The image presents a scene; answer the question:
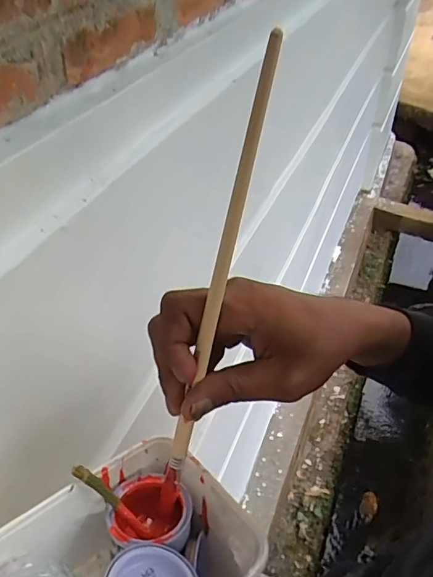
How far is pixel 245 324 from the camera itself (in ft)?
0.867

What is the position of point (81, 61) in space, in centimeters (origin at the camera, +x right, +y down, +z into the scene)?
(-11.4, -19.0, 38.7)

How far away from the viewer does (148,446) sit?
34.2cm

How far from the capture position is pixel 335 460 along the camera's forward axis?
1.657m

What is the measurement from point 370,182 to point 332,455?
1.495m

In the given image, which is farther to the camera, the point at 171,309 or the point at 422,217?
the point at 422,217

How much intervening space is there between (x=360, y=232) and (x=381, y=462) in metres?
1.092

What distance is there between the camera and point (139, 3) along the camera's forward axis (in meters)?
0.444

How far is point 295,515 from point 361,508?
36.5cm

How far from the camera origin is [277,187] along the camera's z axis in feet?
4.129

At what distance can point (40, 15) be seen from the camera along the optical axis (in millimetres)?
337

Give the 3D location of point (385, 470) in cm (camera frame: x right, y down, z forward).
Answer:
(66.1, 71.0, 180.3)

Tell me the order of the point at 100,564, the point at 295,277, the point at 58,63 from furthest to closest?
the point at 295,277 > the point at 58,63 > the point at 100,564

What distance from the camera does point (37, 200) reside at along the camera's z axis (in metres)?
0.347

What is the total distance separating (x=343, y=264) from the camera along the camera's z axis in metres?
2.159

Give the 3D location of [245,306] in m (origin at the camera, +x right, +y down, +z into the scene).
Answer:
(0.017, 0.010, 0.260)

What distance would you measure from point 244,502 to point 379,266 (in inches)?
53.98

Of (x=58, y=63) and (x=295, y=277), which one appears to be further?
(x=295, y=277)

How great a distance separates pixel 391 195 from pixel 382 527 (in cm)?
174.3

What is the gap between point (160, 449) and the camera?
0.347 meters

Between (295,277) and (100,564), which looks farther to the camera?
(295,277)

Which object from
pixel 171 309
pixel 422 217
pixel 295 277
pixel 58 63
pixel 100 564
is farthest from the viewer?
pixel 422 217

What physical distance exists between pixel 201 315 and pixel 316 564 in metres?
1.484
